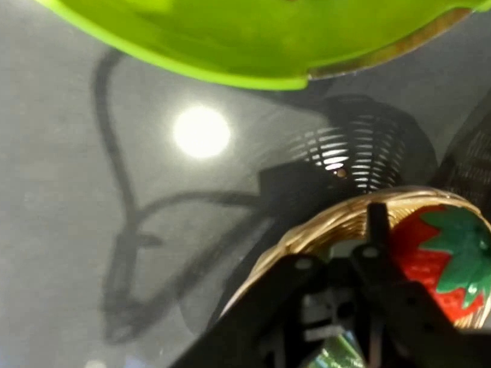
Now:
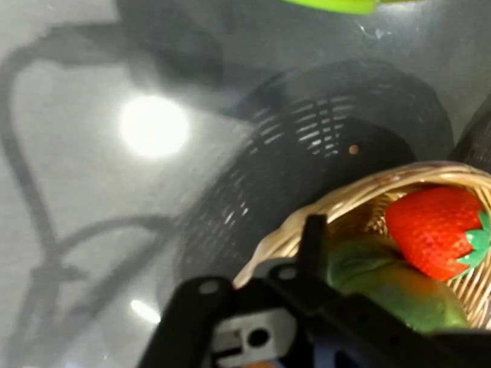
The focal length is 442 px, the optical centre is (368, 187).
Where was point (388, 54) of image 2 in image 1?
[366, 89]
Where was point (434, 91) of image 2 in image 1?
[413, 117]
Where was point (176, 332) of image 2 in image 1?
on the gripper
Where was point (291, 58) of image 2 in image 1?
[278, 99]
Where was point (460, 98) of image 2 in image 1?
[439, 122]
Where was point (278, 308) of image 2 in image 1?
on the gripper
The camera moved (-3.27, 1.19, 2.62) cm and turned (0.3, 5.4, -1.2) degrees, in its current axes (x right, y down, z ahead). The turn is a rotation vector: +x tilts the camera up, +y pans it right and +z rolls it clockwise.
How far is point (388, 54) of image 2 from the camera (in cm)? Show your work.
Same point in image 1: (366, 89)
Lens distortion: small
Without the rotation = (366, 89) rotated by (-0.3, -5.4, 1.2) degrees = (326, 91)
Shift in x = 326 − 388 = -62 px
Pixels from centre = 326 − 368 = -42 px
Depth = (focal length × move right − pixels from centre × move ahead) ÷ shift = (442 × (-3.27) − (-42) × 2.62) ÷ (-62) = (-1445.34 − (-110.04)) ÷ (-62) = -1335.3 ÷ (-62) = 21.5 cm
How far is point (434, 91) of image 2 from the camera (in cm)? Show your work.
Same point in image 1: (413, 117)
Lens distortion: small
Without the rotation = (413, 117) rotated by (-0.3, -5.4, 1.2) degrees = (373, 120)
Shift in x = 373 − 434 = -61 px
Pixels from centre = 373 − 368 = 5 px
Depth = (focal length × move right − pixels from centre × move ahead) ÷ shift = (442 × (-3.27) − 5 × 2.62) ÷ (-61) = (-1445.34 − 13.1) ÷ (-61) = -1458.44 ÷ (-61) = 23.9 cm
